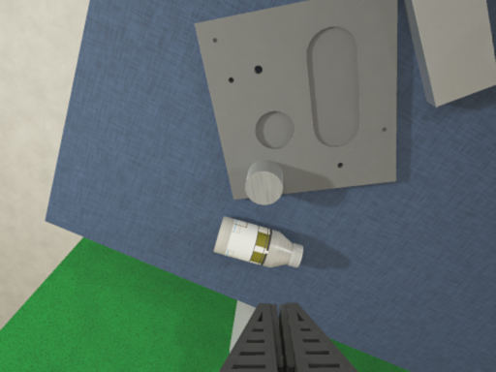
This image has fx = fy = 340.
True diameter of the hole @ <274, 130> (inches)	1.8
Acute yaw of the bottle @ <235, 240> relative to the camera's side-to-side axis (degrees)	15
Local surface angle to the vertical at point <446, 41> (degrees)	90
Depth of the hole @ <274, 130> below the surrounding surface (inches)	0.2
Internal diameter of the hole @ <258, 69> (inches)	0.4
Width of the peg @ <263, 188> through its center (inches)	1.7
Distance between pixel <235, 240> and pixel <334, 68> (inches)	9.0
